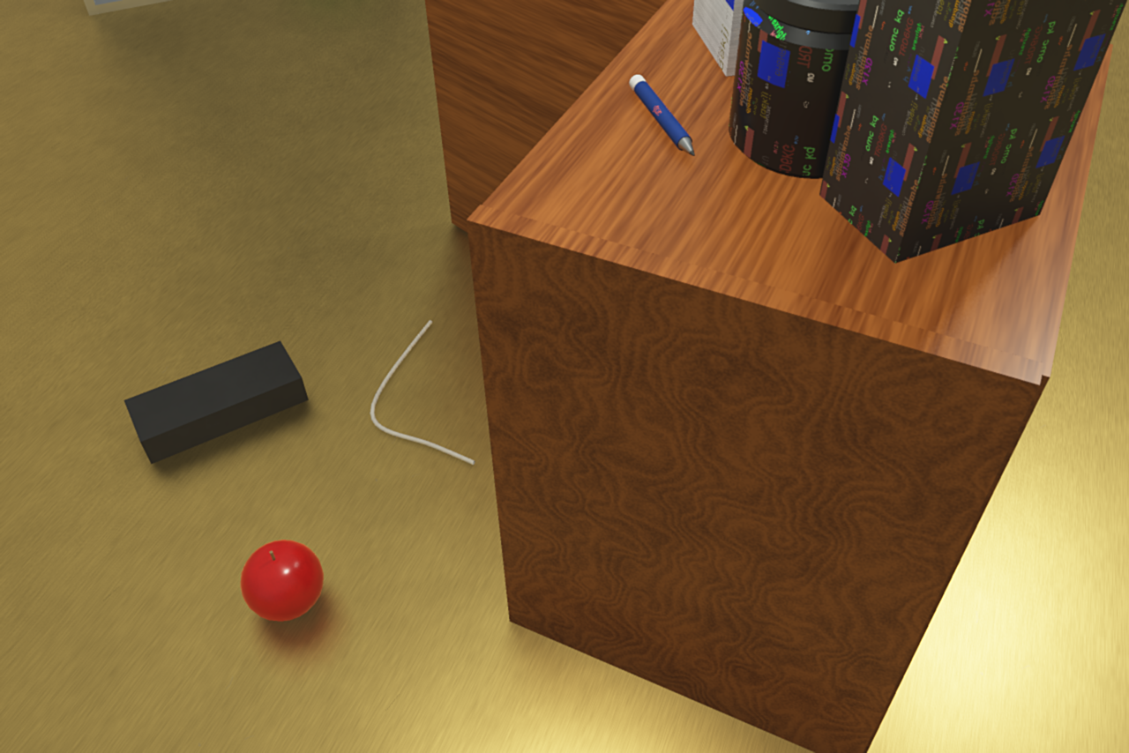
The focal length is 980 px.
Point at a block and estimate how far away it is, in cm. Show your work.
Location: (215, 401)
Edge pixels: (137, 432), (296, 368)
Size in pixels = √((296 − 137)² + (432 − 368)²) = 171 px
Physical size ≈ 15.5 cm
Distance from the camera = focal length × physical size ÷ size in pixels = 980 × 15.5 ÷ 171 = 88.8 cm
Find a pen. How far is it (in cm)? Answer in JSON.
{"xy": [661, 115], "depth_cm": 56.5}
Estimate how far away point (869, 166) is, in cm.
47.5
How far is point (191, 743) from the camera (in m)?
0.732
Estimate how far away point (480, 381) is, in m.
0.992
